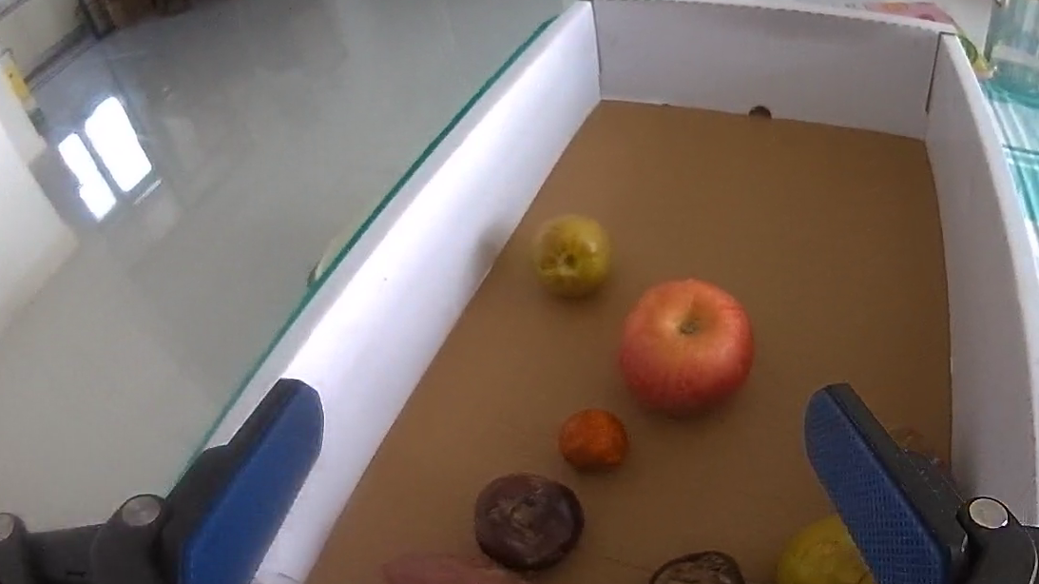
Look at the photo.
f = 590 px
**Imagine a barrier running down the right edge of the frame. Which would be nearer to it sideways, the yellow-green fruit at (822, 574) or the dark brown round fruit at (528, 521)?**
the yellow-green fruit

**Would a gripper starting at the right edge of the image have more or less risk of hitting the red apple than one at the left edge?**
more

**To stop the red apple from being pushed sideways into the dark brown round fruit at (528, 521), which side of the red apple should a stopper go on, left or right, as the camera sees it?**
left

**After a 90-degree clockwise rotation of the image, is the yellow-green pear positioned below or above the yellow-green fruit at (822, 574)?**
above

